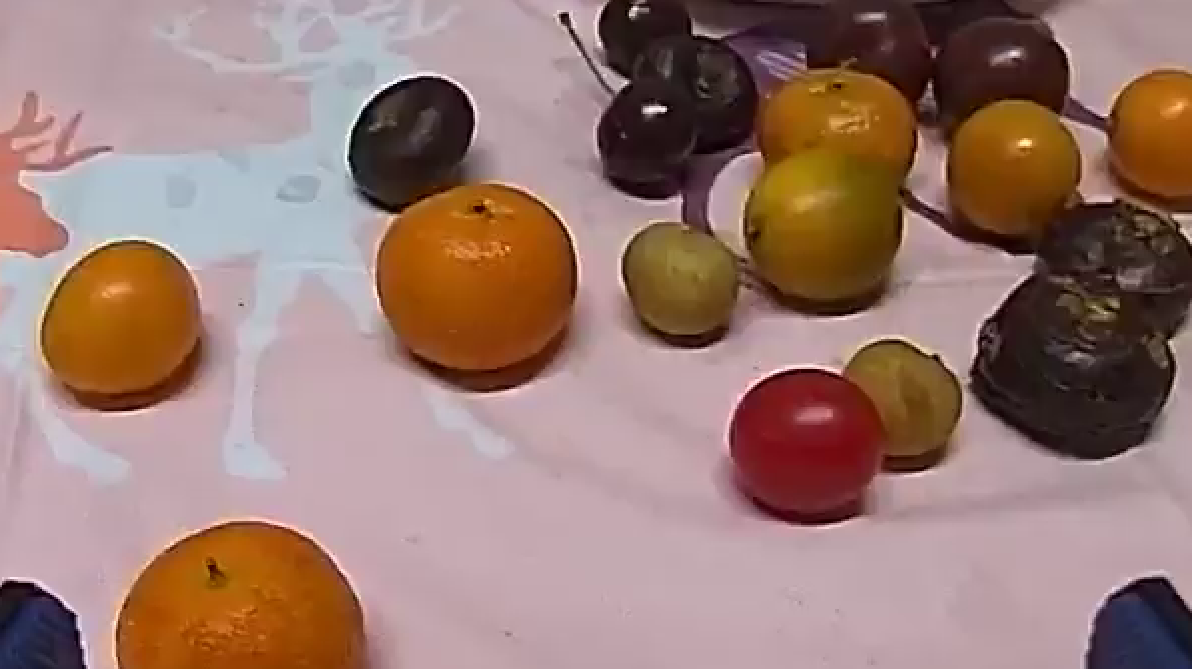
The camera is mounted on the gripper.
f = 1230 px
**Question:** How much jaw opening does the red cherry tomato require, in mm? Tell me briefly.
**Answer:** 31 millimeters

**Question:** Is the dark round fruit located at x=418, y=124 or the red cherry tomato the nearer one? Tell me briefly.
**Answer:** I'd say the red cherry tomato.

